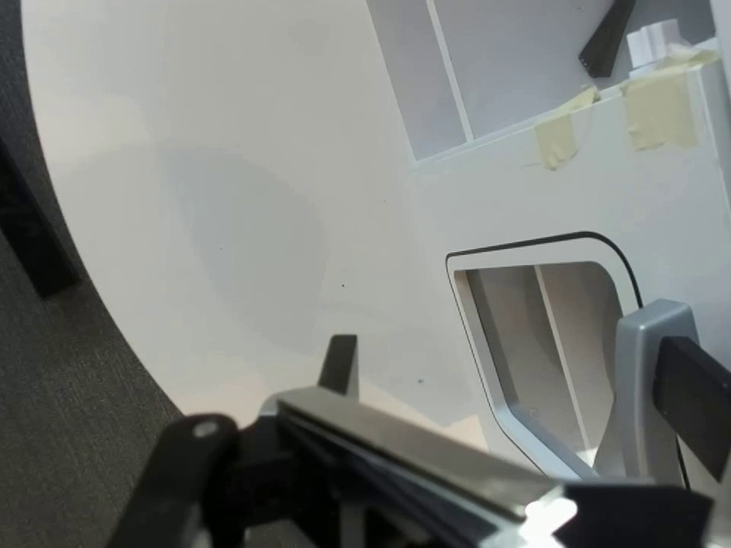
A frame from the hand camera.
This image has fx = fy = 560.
In camera coordinates, the grey oven handle @ [635, 391] has a depth of 15.8 cm.
The photo places pixel [535, 330] at a depth of 38.8 cm.
The distance between the camera and pixel [158, 404] comes out to 119.9 cm.
From the viewpoint of this photo, pixel [62, 156] is 43.0 cm away.
From the lens, pixel [299, 89] is about 45.2 cm away.
Weighing pixel [343, 238] against pixel [633, 232] for camera distance, the nearer is pixel [633, 232].
Seen from the camera, pixel [609, 222] lies at a depth of 18.0 cm.
